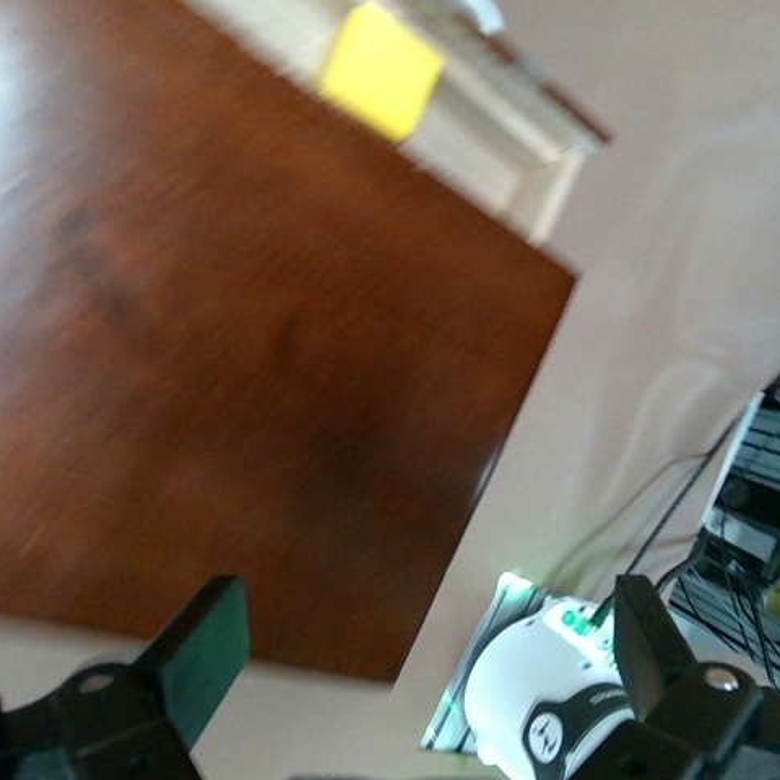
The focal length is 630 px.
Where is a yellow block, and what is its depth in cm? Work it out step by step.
Location: (382, 70)
Endpoints: (334, 42), (428, 100)
Span in the image = sqrt((428 - 334)^2 + (100 - 42)^2) = 110 px
Physical span: about 5.6 cm
Depth = focal length * physical span / span in the image = 630 * 5.6 / 110 = 32.1 cm
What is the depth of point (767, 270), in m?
0.757
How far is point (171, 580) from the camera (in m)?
0.278
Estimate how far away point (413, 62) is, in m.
0.332
